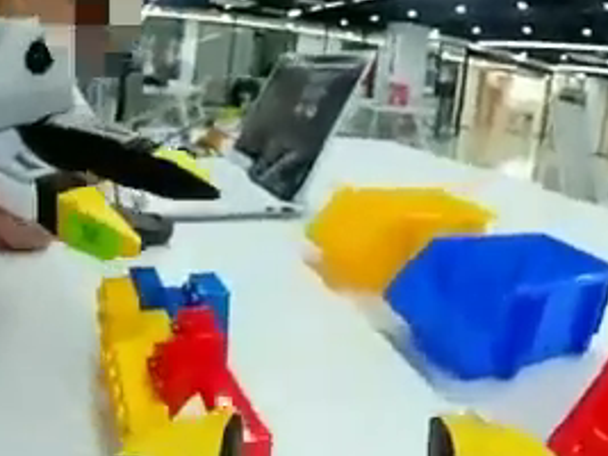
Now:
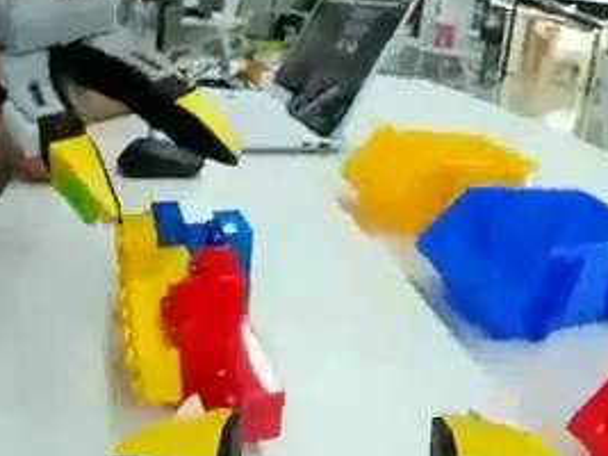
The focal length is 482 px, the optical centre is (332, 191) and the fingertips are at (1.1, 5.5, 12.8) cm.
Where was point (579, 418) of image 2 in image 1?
[555, 439]
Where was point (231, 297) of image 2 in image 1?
[212, 353]
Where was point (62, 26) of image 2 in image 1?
[29, 104]
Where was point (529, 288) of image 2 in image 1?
[494, 328]
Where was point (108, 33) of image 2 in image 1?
[69, 110]
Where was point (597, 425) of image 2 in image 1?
[572, 445]
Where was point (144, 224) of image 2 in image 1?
[125, 288]
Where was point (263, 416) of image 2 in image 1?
out of view
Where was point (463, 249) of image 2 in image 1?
[429, 296]
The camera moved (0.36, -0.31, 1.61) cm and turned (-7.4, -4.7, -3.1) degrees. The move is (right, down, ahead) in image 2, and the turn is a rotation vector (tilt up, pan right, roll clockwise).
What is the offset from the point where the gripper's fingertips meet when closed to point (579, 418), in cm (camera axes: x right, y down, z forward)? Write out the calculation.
Same point in image 1: (555, 439)
Lens distortion: too large to triangulate
Depth ≈ 20.5 cm
Right of the camera ≈ 12.8 cm
Down from the camera ≈ 11.7 cm
Offset = (right, down, depth) - fingertips = (12.8, 11.7, 20.5) - (1.1, 5.5, 12.8) = (11.7, 6.2, 7.7) cm
Between the fingers? no
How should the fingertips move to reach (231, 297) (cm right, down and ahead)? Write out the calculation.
Same point in image 1: (212, 353)
Lens distortion: too large to triangulate
Depth ≈ 22.3 cm
Right of the camera ≈ -4.8 cm
Down from the camera ≈ 5.1 cm
Offset = (right, down, depth) - fingertips = (-4.8, 5.1, 22.3) - (1.1, 5.5, 12.8) = (-5.9, -0.4, 9.5) cm
Between the fingers? no
